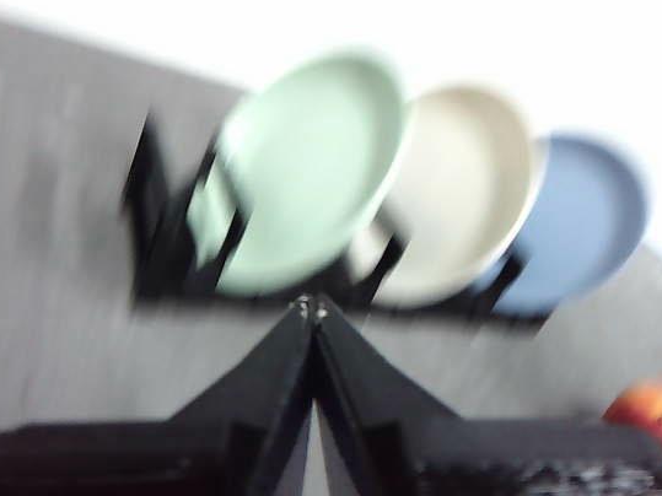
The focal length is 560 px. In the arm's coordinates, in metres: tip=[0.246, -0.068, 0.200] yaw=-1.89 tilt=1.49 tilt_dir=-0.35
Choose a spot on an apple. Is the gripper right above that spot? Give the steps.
Apple: at (656, 413)
Going straight down, the gripper lands: below the image
Error right in the image ≈ 0.323 m
Error up in the image ≈ 0.196 m
Image right, in the arm's axes = (cos(yaw), sin(yaw)) = (cos(-1.89), sin(-1.89)) = (-0.314, -0.949)
Image up, in the arm's axes = (-sin(yaw), cos(yaw)) = (0.949, -0.314)
Move = error right × image right + error up × image up = 0.323 × (-0.314, -0.949) + 0.196 × (0.949, -0.314) = (0.085, -0.368) m
Goal = tip + move = (0.246, -0.068) + (0.085, -0.368) = (0.331, -0.436) m
Distance to move = √(0.085² + (-0.368)²) = 0.378 m
Lined up (within 0.02 m)? 0.378 ≥ 0.02, so no
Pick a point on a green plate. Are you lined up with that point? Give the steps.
Green plate: at (310, 165)
Going straight down, the gripper lands: below the image
Error right in the image ≈ 0.028 m
Error up in the image ≈ 0.291 m
Image right, in the arm's axes = (cos(yaw), sin(yaw)) = (cos(-1.89), sin(-1.89)) = (-0.314, -0.949)
Image up, in the arm's axes = (-sin(yaw), cos(yaw)) = (0.949, -0.314)
Move = error right × image right + error up × image up = 0.028 × (-0.314, -0.949) + 0.291 × (0.949, -0.314) = (0.267, -0.118) m
Goal = tip + move = (0.246, -0.068) + (0.267, -0.118) = (0.513, -0.186) m
Distance to move = √(0.267² + (-0.118)²) = 0.292 m
Lined up (within 0.02 m)? 0.292 ≥ 0.02, so no
